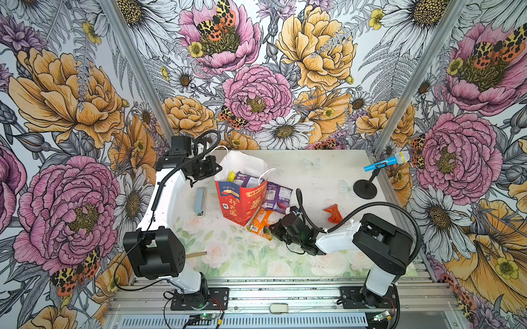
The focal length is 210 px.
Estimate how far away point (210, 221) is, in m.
0.959
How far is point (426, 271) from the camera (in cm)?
84.2
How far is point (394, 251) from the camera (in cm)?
47.5
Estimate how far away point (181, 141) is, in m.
0.642
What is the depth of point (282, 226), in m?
0.819
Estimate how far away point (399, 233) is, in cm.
50.3
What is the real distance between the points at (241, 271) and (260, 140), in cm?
70.1
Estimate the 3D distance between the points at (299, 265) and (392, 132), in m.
0.854
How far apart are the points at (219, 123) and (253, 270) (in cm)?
74.6
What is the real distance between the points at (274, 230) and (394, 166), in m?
0.768
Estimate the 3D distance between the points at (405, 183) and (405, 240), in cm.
64.5
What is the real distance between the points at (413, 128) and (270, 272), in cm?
91.1
